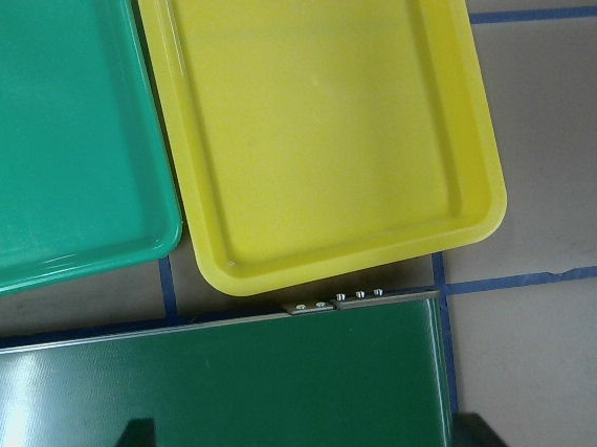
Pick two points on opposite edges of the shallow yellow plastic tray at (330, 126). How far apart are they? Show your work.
Physical size ≈ 25.9 cm
Opposite edges: (173, 152), (482, 83)
Size in the image = sqrt((482 - 173)^2 + (152 - 83)^2) = 317 px
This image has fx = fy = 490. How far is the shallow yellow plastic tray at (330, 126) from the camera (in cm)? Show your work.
Depth = focal length * physical size / size in the image = 490 * 25.9 / 317 = 40.0 cm
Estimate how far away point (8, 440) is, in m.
0.337
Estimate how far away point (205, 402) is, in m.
0.347
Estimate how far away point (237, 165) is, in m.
0.416
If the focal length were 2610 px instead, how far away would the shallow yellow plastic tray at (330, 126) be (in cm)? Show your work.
Depth = focal length * physical size / size in the image = 2610 * 25.9 / 317 = 213.2 cm
